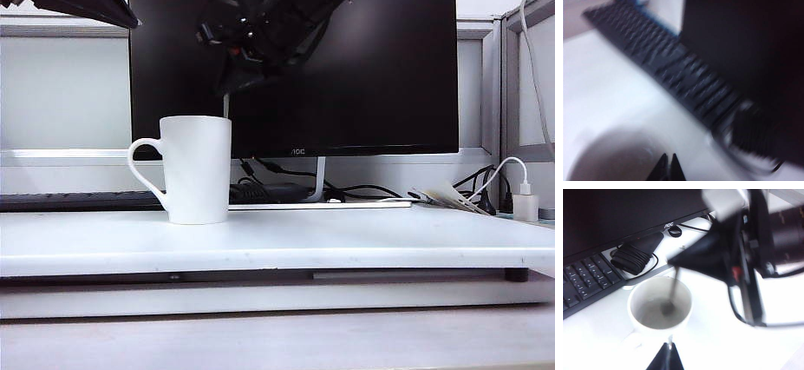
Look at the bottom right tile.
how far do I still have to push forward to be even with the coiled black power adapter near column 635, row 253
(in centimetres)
About 31 centimetres.
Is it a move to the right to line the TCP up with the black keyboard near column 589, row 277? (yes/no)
No.
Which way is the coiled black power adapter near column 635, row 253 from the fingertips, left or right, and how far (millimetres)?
111 millimetres left.
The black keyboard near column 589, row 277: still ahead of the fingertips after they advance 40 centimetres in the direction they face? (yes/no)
No.
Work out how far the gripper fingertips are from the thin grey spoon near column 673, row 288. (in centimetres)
About 16 centimetres.
